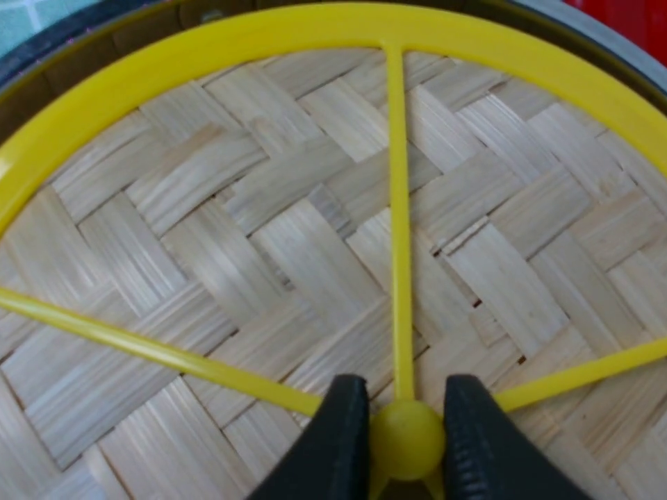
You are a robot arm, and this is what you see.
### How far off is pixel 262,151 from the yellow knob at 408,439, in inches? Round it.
3

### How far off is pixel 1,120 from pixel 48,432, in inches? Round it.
3

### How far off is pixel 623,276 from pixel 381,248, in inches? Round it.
2

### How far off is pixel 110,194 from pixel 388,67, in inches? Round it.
3

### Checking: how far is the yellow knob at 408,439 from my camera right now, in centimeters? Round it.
10

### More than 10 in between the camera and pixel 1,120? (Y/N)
N

